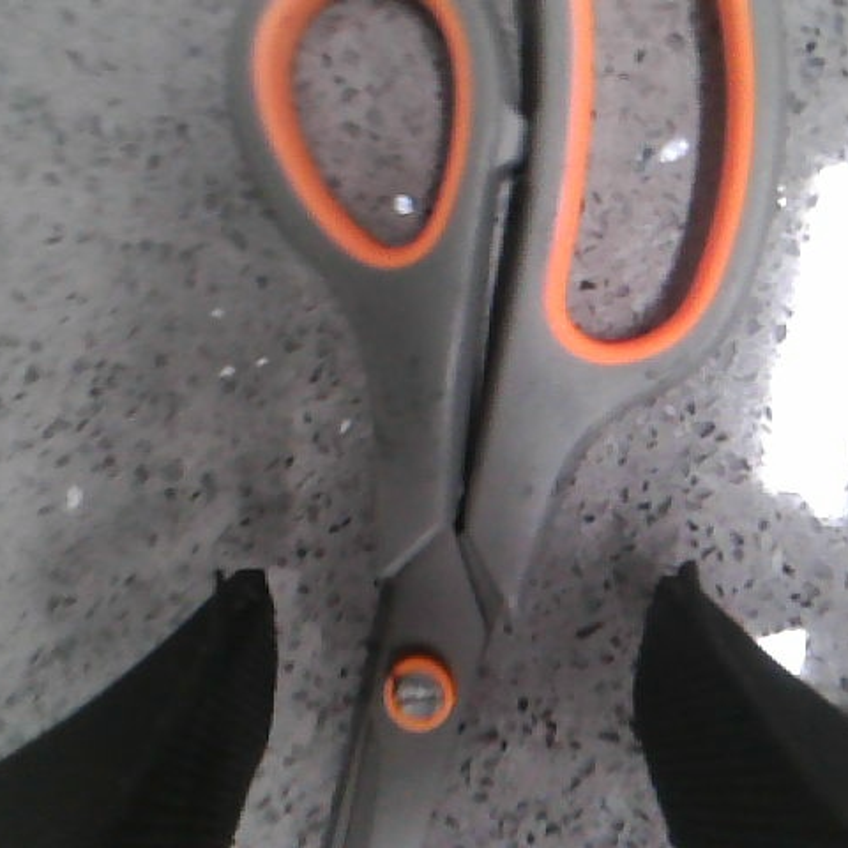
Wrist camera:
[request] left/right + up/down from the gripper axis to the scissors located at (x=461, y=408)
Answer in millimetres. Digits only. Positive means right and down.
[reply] 1, -26
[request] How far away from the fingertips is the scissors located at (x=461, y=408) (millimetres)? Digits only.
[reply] 31
